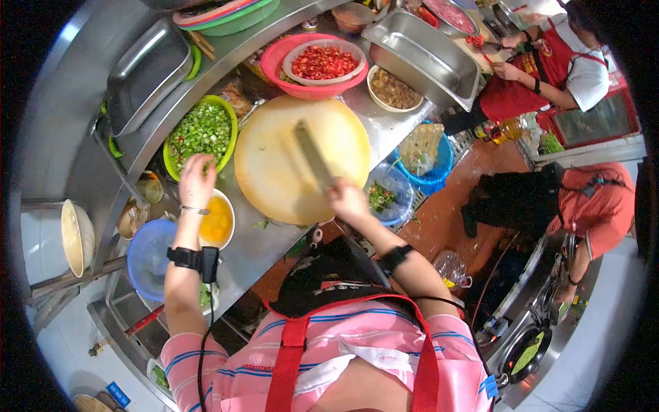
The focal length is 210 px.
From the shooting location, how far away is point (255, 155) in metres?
0.523

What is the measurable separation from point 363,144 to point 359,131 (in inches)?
1.49

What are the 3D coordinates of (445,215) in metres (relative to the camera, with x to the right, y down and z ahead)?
(0.859, 0.047, 1.415)

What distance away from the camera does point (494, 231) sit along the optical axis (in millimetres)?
1320

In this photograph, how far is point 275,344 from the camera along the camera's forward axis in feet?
0.672

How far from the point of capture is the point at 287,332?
0.220 m

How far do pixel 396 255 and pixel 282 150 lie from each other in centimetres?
37.3

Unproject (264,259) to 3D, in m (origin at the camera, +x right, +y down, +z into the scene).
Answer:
(-0.187, 0.140, 0.562)

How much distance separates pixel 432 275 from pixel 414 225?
1108mm

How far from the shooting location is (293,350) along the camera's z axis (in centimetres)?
19.3

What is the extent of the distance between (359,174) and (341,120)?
15.5 cm

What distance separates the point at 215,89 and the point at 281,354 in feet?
2.302

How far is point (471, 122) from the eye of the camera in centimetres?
130.5

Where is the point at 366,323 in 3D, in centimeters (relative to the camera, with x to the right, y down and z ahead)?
(4.5, 14.7, 24.0)

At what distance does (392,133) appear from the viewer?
575 millimetres

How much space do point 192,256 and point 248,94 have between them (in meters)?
0.467

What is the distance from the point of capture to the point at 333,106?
52.9 cm

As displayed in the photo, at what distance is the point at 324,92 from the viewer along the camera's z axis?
464 mm
